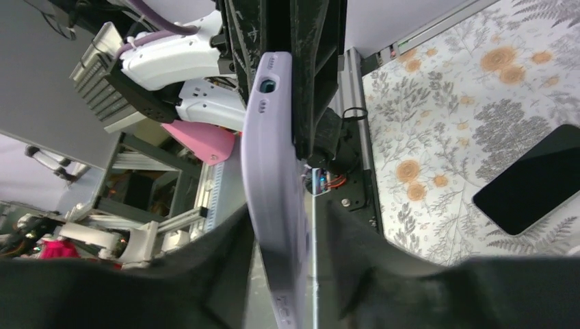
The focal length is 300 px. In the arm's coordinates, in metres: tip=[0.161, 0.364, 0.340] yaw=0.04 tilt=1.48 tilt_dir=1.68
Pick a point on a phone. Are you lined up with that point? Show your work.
Phone: pixel (536, 185)
Going straight down, the gripper lands at: (473, 294)
Offset right in the picture ≈ 0.106 m
Offset up in the picture ≈ 0.109 m
Picture right, in the arm's axes = (cos(yaw), sin(yaw)) = (cos(0.04), sin(0.04)) = (0.999, 0.040)
Picture up, in the arm's axes = (-sin(yaw), cos(yaw)) = (-0.040, 0.999)
Move = offset right * picture right + offset up * picture up = 0.106 * (0.999, 0.040) + 0.109 * (-0.040, 0.999) = (0.102, 0.113) m
New position = tip + move = (0.161, 0.364) + (0.102, 0.113) = (0.263, 0.477) m
Length of the move = sqrt(0.102^2 + 0.113^2) = 0.152 m
Lined up (within 0.02 m)? 0.152 >= 0.02, so no
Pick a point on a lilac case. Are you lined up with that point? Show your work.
Lilac case: pixel (271, 164)
Going straight down, the gripper lands at: (473, 294)
Offset right in the picture ≈ 0.041 m, ignoring height (the point only appears left of the landing spot because of the viewpoint)
Offset up in the picture ≈ -0.023 m, ignoring height (the point only appears above the landing spot because of the viewpoint)
Picture right, in the arm's axes = (cos(yaw), sin(yaw)) = (cos(0.04), sin(0.04)) = (0.999, 0.040)
Picture up, in the arm's axes = (-sin(yaw), cos(yaw)) = (-0.040, 0.999)
Move = offset right * picture right + offset up * picture up = 0.041 * (0.999, 0.040) + (-0.023) * (-0.040, 0.999) = (0.042, -0.021) m
New position = tip + move = (0.161, 0.364) + (0.042, -0.021) = (0.203, 0.343) m
Length of the move = sqrt(0.042^2 + (-0.021)^2) = 0.047 m
Lined up (within 0.02 m)? 0.047 >= 0.02, so no
